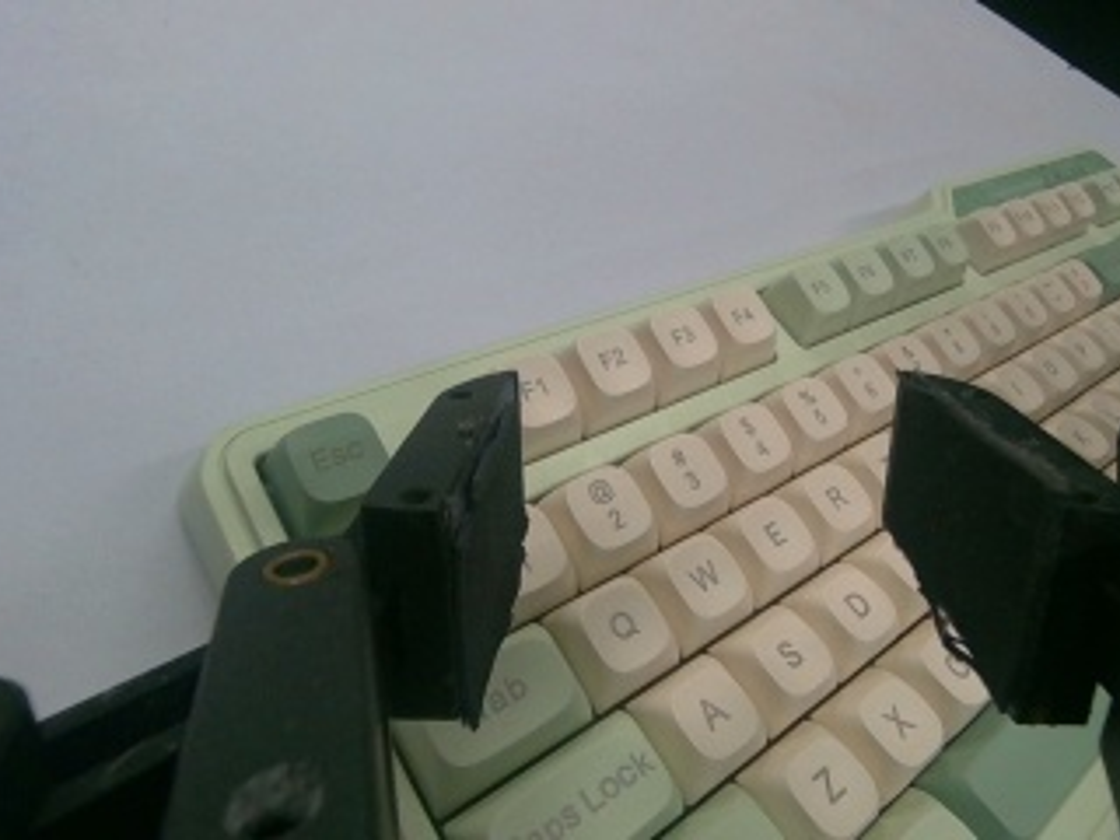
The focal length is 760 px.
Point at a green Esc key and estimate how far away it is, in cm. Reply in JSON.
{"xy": [323, 463], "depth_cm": 12.0}
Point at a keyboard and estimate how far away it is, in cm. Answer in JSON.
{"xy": [729, 691], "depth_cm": 12.3}
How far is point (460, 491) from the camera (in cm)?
7.5
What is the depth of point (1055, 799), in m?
0.13
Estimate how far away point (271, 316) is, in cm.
18.7
